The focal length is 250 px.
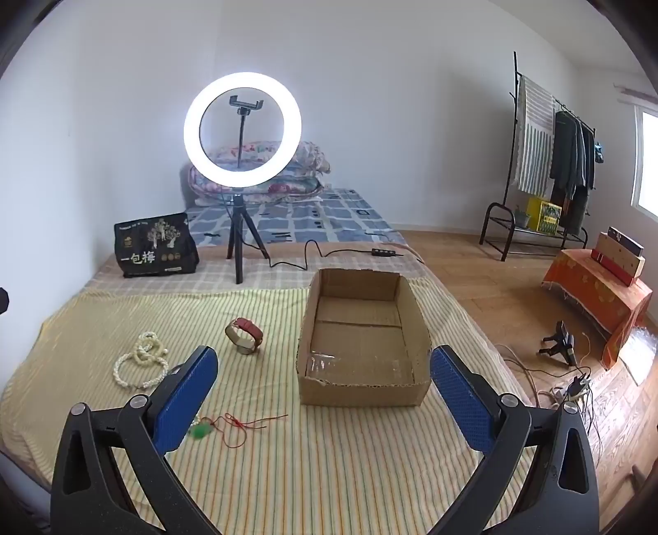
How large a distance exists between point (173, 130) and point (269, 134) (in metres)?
0.72

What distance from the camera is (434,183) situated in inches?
69.10

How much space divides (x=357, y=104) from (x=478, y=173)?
1138mm

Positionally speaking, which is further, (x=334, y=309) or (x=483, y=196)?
(x=483, y=196)

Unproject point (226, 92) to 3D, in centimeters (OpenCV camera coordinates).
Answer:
(-20.3, -37.8, 40.2)

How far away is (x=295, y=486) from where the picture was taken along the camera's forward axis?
19.7 centimetres

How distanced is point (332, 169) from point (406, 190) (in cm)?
58.0

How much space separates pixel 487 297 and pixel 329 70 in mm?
1717

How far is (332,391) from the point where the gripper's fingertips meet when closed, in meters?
0.17

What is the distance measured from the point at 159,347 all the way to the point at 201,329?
86 mm

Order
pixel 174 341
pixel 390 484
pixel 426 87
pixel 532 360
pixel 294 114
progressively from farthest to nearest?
pixel 426 87 > pixel 532 360 > pixel 294 114 > pixel 174 341 > pixel 390 484

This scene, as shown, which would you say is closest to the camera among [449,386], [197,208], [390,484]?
[449,386]

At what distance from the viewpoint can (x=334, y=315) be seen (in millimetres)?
453

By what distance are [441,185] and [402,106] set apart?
27.07 inches

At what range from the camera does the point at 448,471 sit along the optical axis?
0.20 metres

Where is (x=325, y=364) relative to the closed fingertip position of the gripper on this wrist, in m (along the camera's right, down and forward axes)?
(0.001, 0.094, 0.221)

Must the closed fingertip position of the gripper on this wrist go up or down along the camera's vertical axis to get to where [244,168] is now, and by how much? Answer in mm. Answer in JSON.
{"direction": "up", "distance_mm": 266}

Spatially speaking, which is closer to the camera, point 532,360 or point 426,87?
point 532,360

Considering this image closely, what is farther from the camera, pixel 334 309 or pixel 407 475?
pixel 334 309

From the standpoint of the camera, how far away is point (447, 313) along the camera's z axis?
0.46 metres

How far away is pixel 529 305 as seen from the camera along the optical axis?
1044mm

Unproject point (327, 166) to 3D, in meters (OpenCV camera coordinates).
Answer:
(0.019, -0.552, 1.226)

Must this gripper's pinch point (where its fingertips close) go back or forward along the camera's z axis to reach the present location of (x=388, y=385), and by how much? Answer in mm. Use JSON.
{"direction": "forward", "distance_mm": 123}

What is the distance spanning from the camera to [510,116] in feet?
4.71

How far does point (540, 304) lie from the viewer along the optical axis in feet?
3.45

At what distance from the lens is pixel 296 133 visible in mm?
458

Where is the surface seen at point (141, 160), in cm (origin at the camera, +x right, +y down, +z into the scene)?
(-71.1, -44.0, 72.6)
